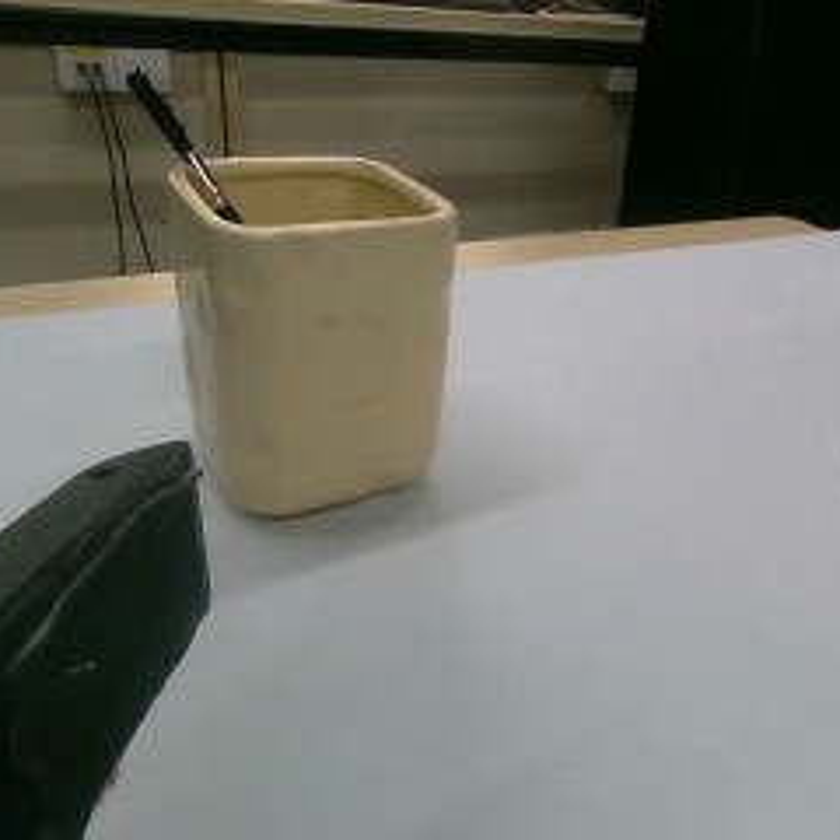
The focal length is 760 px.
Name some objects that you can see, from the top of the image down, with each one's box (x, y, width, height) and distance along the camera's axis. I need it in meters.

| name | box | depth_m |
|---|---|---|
| white power outlet | [56, 46, 116, 48] | 1.235 |
| black pen | [126, 70, 116, 154] | 0.247 |
| cream ceramic cup | [168, 158, 287, 356] | 0.233 |

